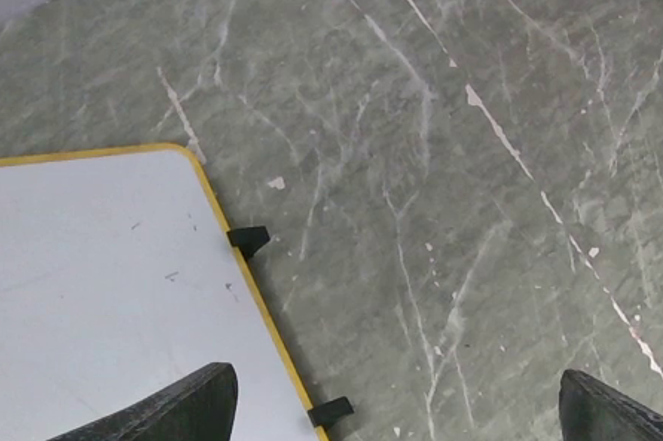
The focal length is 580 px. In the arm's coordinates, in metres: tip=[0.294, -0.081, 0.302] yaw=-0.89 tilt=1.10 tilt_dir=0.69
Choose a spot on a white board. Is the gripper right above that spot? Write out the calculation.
White board: at (86, 279)
Spot straight below the gripper: (420, 423)
Error right in the image ~ -0.216 m
Error up in the image ~ 0.089 m
Image right, in the arm's axes = (cos(yaw), sin(yaw)) = (cos(-0.89), sin(-0.89)) = (0.629, -0.777)
Image up, in the arm's axes = (-sin(yaw), cos(yaw)) = (0.777, 0.629)
Move = error right * image right + error up * image up = -0.216 * (0.629, -0.777) + 0.089 * (0.777, 0.629) = (-0.067, 0.224) m
Target = tip + move = (0.294, -0.081) + (-0.067, 0.224) = (0.227, 0.143) m
Length of the move = sqrt((-0.067)**2 + 0.224**2) = 0.234 m
Lined up (within 0.02 m)? 0.234 >= 0.02, so no
